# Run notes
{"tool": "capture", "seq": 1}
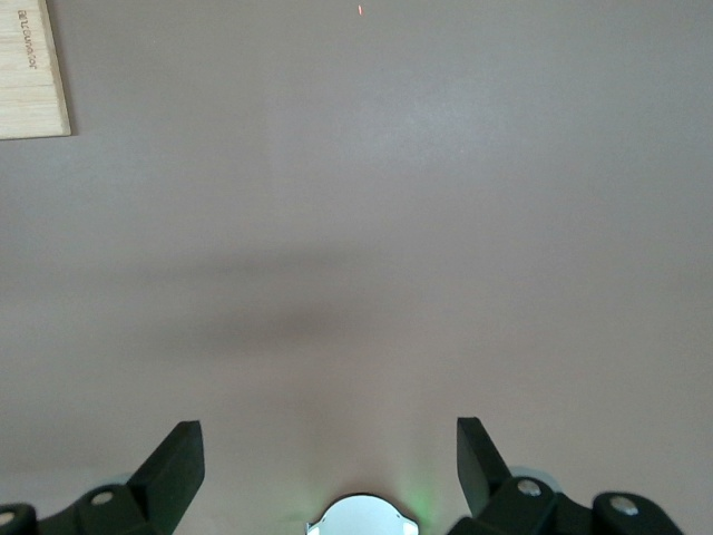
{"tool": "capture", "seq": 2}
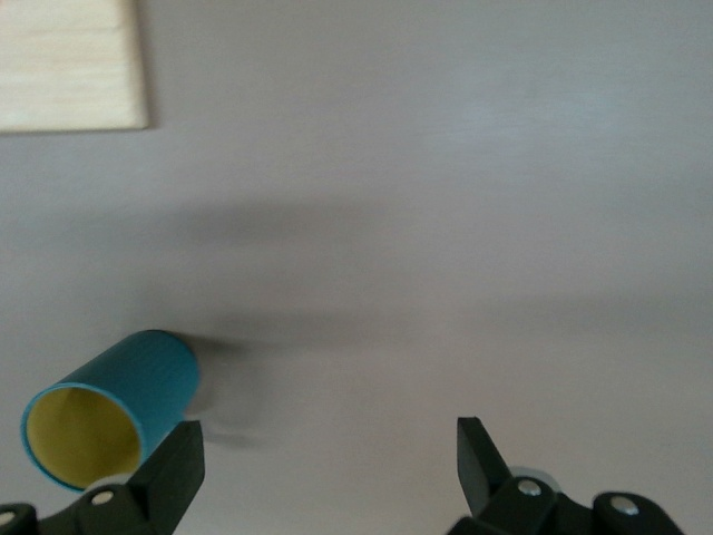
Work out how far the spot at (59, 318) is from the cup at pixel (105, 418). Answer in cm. 10.0 cm.
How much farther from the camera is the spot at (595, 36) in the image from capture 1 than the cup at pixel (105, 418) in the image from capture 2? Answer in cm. 25.2 cm.
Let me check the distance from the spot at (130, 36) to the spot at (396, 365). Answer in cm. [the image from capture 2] 31.2 cm.
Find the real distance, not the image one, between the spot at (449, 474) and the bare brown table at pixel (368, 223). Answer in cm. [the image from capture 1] 43.9 cm.
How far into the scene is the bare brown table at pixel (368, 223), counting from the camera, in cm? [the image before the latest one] 62.4 cm.
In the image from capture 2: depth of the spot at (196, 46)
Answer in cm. 30.2 cm.
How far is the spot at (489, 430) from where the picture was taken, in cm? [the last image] 36.4 cm.
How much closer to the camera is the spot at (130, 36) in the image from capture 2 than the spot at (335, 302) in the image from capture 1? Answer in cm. 35.1 cm.
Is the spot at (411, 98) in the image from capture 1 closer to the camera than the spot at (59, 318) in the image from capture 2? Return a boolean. False
